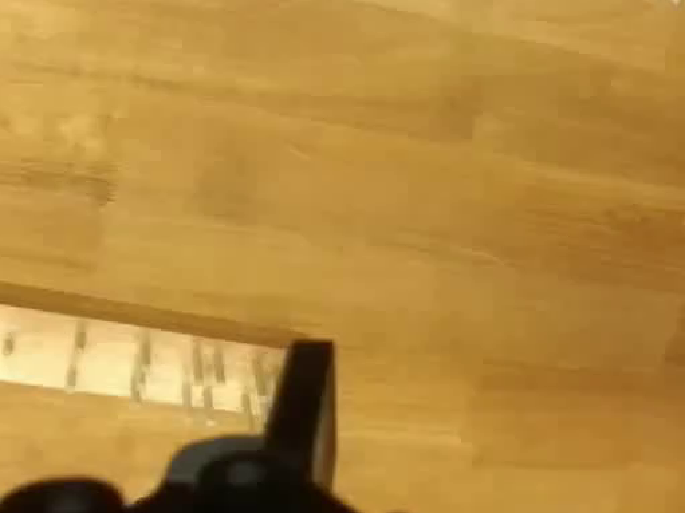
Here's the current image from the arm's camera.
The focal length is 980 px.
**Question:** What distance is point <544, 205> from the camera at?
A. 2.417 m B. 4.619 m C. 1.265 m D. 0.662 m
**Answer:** D.

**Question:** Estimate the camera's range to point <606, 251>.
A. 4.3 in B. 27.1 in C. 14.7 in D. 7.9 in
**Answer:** B.

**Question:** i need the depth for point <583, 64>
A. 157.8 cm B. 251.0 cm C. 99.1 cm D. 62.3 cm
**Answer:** D.

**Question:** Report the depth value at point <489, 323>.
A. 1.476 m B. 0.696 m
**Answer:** B.

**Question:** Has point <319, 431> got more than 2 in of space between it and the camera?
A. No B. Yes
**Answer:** B.

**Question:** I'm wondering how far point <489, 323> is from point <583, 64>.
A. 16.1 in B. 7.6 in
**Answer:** B.

